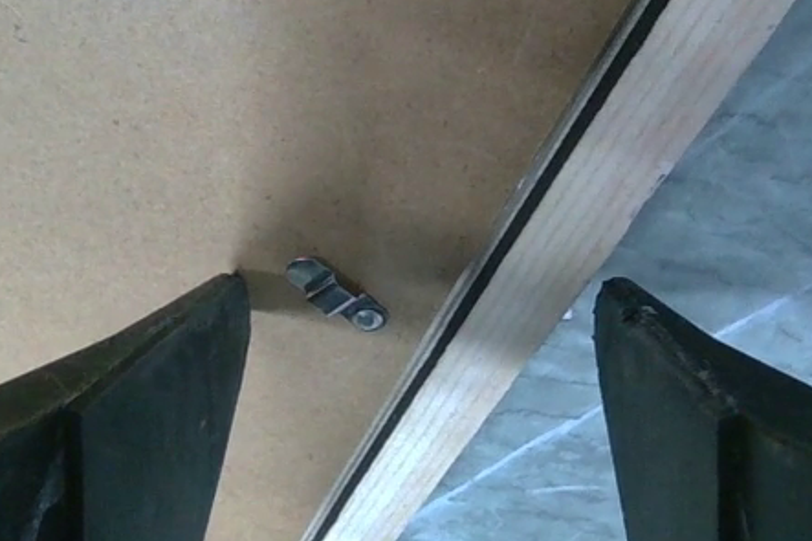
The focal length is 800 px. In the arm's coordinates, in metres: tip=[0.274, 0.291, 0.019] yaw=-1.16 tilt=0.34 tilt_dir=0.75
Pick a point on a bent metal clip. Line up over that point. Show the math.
Bent metal clip: at (336, 292)
Spot straight below the gripper: (426, 272)
Error right in the picture: about -0.018 m
Error up in the picture: about -0.005 m
Picture right, in the arm's axes = (cos(yaw), sin(yaw)) = (cos(-1.16), sin(-1.16)) = (0.399, -0.917)
Picture up, in the arm's axes = (-sin(yaw), cos(yaw)) = (0.917, 0.399)
Move = error right * picture right + error up * picture up = -0.018 * (0.399, -0.917) + (-0.005) * (0.917, 0.399) = (-0.012, 0.015) m
Goal = tip + move = (0.274, 0.291) + (-0.012, 0.015) = (0.262, 0.306) m
Length of the move = sqrt((-0.012)^2 + 0.015^2) = 0.019 m
Lined up to begin with (within 0.02 m)? 0.019 < 0.02, so yes
